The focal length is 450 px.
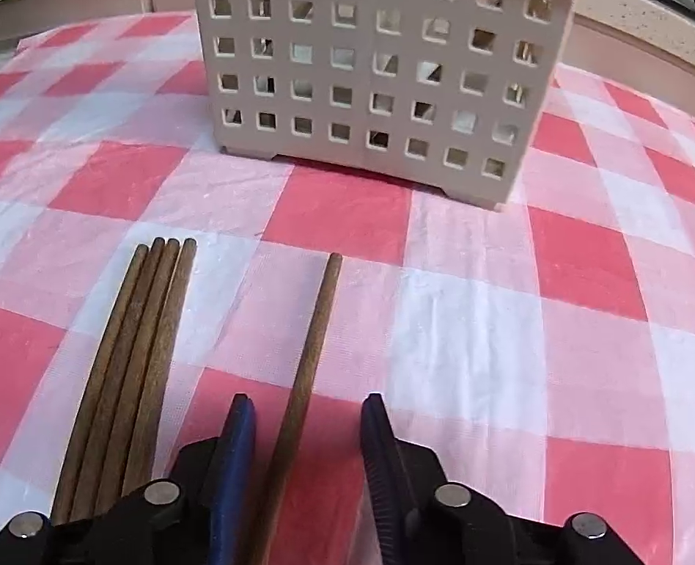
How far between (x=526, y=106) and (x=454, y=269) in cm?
7.1

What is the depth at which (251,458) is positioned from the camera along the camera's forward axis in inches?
4.52

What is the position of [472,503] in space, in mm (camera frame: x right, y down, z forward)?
(24, 41, 76)

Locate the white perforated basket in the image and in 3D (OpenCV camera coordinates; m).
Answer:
(348,34), at (0.002, -0.094, 0.153)

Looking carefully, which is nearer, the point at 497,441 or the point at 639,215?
the point at 497,441

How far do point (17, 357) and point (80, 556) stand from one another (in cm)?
10.6

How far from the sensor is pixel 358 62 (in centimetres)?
16.2

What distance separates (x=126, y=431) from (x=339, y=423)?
65 millimetres

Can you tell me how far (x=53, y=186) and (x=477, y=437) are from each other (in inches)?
8.79

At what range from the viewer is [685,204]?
0.232 metres

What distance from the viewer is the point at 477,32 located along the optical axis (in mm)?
144

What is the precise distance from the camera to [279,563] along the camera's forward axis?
4.03 inches

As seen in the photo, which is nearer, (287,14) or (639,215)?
(287,14)

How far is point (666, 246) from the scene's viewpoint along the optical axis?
0.200m

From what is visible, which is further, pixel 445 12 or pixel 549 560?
pixel 445 12

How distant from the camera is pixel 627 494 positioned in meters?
0.118

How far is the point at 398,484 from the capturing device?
0.083 meters

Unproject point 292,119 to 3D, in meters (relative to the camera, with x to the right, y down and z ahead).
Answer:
(-0.023, -0.072, 0.190)
